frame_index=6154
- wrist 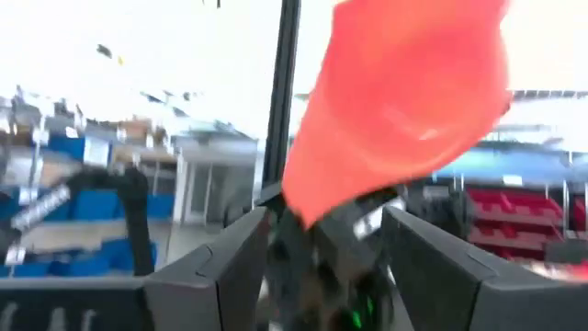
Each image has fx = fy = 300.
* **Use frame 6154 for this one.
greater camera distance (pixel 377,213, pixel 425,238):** pixel 377,213
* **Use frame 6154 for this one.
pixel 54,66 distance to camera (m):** 2.5
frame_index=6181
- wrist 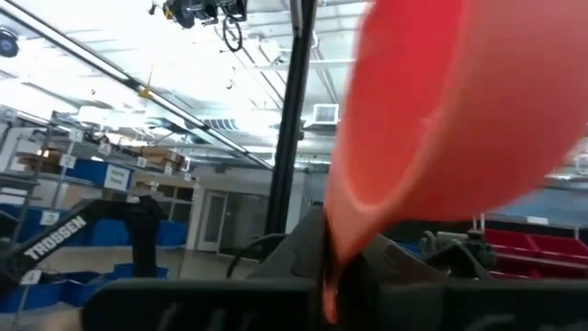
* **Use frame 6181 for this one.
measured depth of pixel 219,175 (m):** 4.5
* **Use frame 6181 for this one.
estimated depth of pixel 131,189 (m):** 3.1
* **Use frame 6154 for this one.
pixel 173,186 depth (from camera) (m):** 3.8
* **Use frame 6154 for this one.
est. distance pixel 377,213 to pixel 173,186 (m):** 4.0
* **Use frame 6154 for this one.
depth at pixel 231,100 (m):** 3.5
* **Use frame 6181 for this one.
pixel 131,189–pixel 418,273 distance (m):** 3.5
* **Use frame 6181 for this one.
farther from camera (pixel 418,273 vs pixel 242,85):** pixel 242,85
